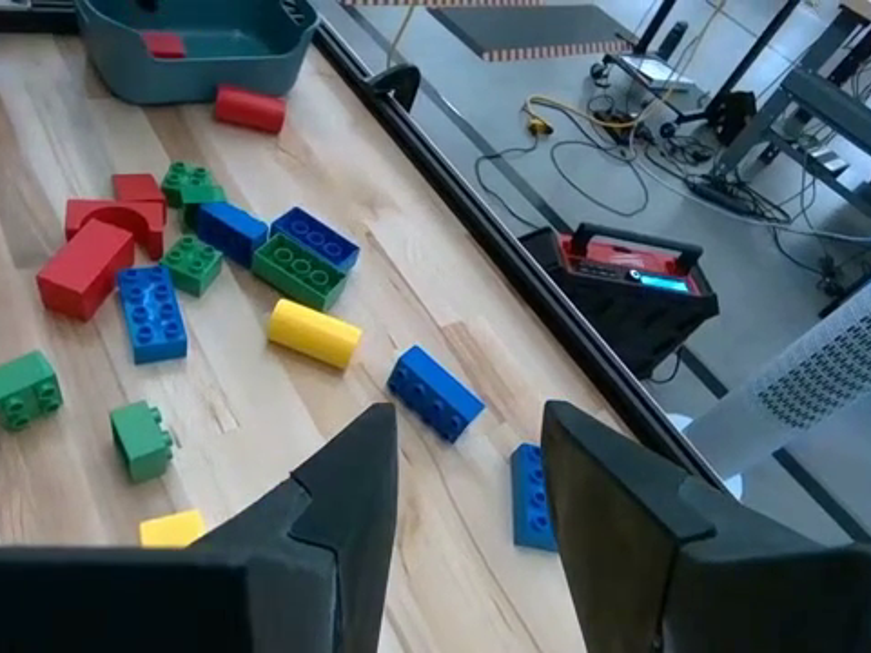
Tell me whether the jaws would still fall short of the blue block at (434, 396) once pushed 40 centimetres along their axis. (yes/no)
no
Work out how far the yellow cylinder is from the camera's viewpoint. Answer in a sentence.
The camera is 39.7 centimetres from the yellow cylinder.
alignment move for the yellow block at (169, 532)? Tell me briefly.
12.8 centimetres to the left and 13.8 centimetres down, roughly.
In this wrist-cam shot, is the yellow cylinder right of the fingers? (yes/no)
no
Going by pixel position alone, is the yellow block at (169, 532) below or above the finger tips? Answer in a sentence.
In the shot, the yellow block at (169, 532) is below the finger tips.
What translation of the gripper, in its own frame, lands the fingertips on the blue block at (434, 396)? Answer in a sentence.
In the tool frame, the offset from the fingertips to the blue block at (434, 396) is 0.6 centimetres to the right, 12.3 centimetres down and 25.5 centimetres forward.
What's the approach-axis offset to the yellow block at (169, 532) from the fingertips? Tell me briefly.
The yellow block at (169, 532): 13.7 centimetres.
